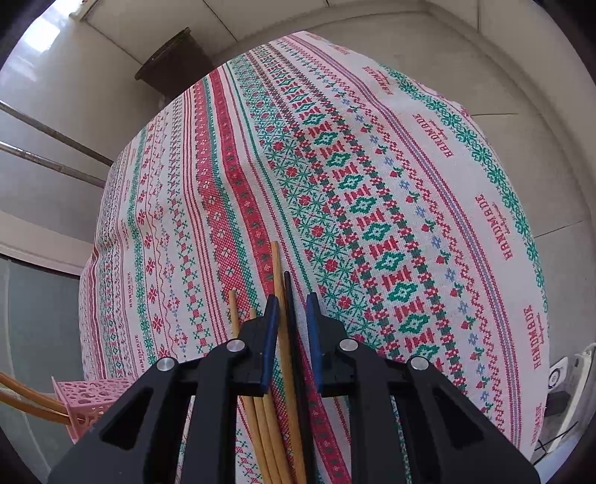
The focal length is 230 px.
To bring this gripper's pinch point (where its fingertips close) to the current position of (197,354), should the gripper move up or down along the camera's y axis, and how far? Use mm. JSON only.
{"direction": "down", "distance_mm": 44}

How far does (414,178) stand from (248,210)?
0.110 meters

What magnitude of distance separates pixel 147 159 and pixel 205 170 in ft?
0.465

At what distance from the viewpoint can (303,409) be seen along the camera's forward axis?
0.356 ft

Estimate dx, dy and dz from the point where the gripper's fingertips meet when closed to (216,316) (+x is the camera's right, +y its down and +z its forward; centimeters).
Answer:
(-5.4, 1.1, 1.6)

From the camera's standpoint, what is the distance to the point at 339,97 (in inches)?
5.58

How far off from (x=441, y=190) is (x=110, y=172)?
530mm

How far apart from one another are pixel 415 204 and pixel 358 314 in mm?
68

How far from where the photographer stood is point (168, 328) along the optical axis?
6.48 inches

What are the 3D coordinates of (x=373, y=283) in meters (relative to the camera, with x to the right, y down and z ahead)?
(0.042, 0.020, 0.115)

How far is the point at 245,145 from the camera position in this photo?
161 millimetres

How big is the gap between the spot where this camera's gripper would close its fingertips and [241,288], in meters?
0.039

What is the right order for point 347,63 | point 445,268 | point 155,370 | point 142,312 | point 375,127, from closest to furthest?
point 155,370
point 445,268
point 375,127
point 347,63
point 142,312

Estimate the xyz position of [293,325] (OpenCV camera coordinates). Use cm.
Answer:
(0.0, 4.5, 12.6)

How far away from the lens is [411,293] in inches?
4.15

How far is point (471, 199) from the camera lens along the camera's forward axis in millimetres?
101

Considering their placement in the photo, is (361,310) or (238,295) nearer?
(361,310)

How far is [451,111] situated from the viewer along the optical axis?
4.60 inches

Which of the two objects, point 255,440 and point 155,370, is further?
point 255,440

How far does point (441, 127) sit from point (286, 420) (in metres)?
0.215

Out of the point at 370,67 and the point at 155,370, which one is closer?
the point at 155,370

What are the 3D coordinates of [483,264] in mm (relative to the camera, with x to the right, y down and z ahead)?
(101, 10, 91)

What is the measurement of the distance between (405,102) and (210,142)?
0.168 metres

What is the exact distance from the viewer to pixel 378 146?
0.427 feet

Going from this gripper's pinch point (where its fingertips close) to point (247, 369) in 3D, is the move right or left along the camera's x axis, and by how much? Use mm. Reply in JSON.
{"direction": "left", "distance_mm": 17}

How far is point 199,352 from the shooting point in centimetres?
14.7

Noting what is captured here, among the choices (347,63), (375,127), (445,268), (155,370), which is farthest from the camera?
(347,63)
